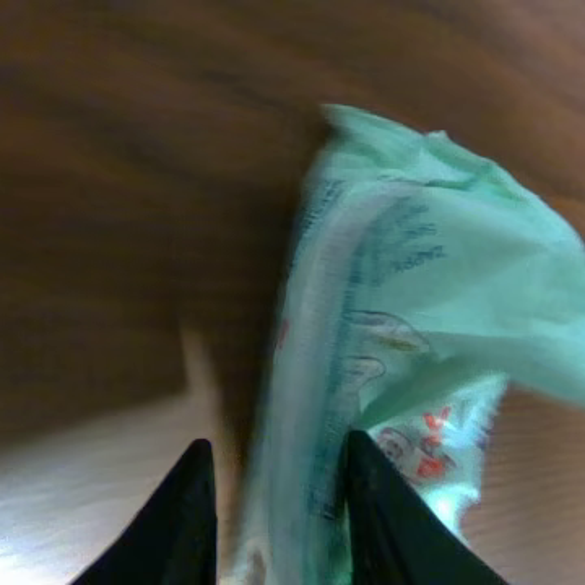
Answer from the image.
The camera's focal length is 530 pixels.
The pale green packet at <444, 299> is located 2.3 inches from the end effector's fingertips.
